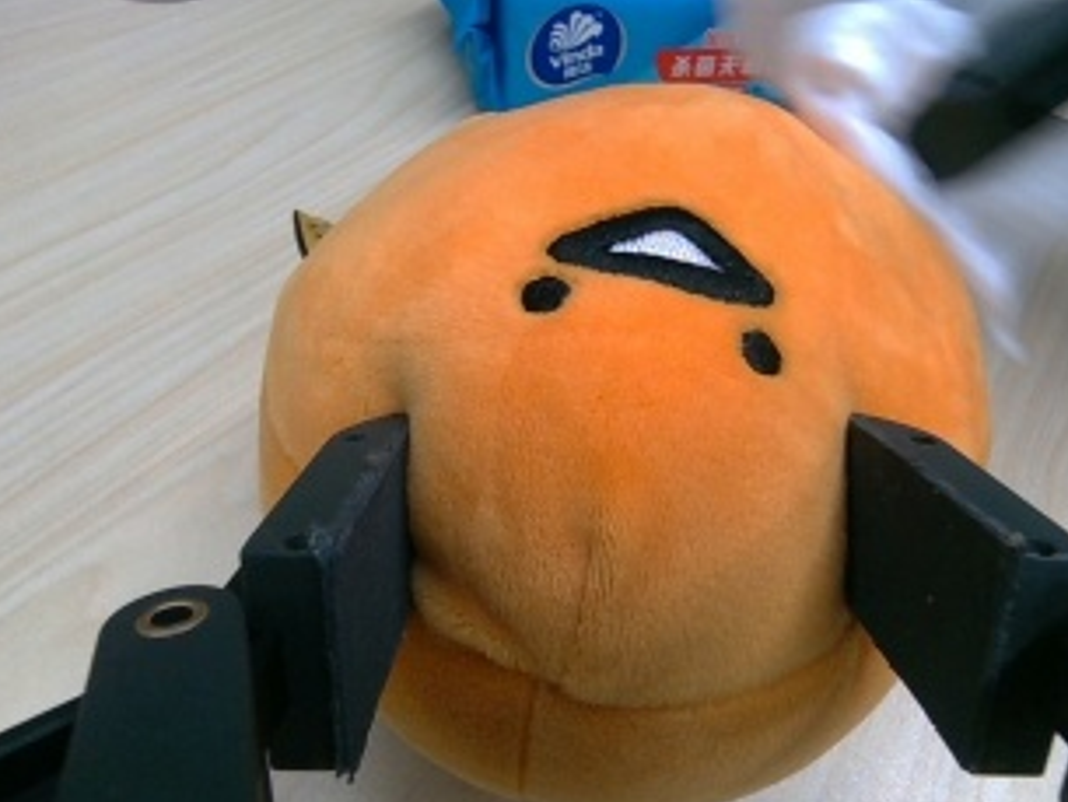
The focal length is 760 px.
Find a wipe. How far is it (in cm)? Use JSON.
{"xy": [884, 85], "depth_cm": 12.6}
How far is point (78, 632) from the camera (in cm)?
15.8
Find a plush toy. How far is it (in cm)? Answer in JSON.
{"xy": [625, 432], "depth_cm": 7.7}
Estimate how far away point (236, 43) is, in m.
0.335
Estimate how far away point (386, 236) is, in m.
0.095
